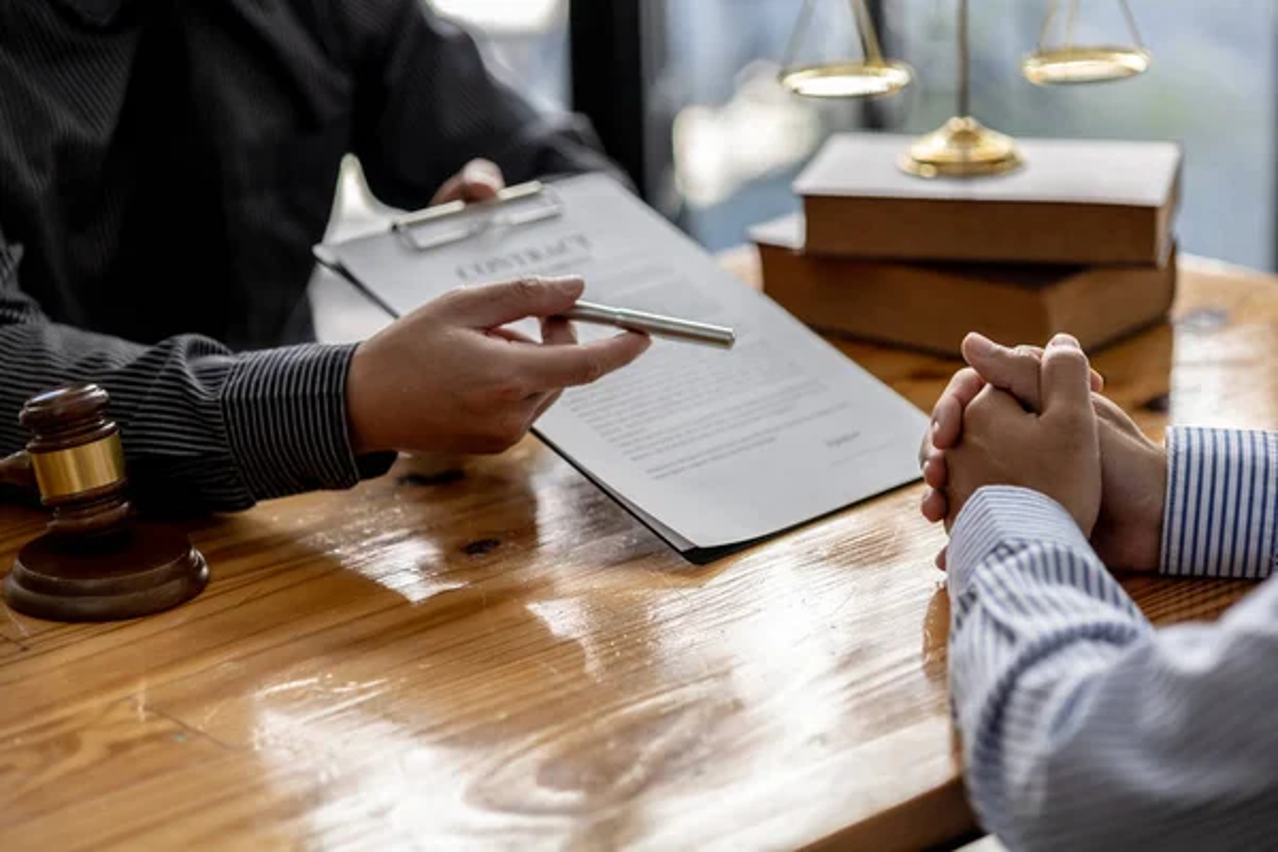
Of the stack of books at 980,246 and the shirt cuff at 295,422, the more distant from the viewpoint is the stack of books.
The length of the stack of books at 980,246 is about 0.3 metres.
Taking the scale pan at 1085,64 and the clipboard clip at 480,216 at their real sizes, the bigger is the clipboard clip.
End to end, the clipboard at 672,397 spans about 0.3 metres.
